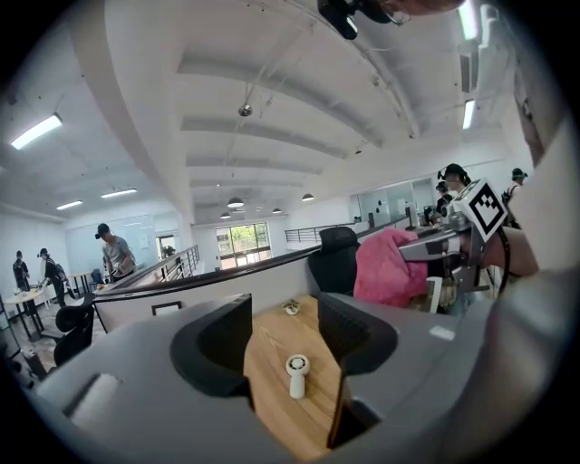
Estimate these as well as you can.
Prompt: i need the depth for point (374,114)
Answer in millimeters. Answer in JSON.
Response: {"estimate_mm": 2457}

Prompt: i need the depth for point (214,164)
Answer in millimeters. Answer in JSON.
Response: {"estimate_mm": 3759}

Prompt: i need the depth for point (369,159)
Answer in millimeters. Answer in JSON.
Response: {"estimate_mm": 4259}

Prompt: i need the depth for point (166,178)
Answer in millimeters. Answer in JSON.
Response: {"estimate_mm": 1674}

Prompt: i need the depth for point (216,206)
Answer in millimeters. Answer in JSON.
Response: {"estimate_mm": 5935}

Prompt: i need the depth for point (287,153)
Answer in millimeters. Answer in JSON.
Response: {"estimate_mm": 4351}

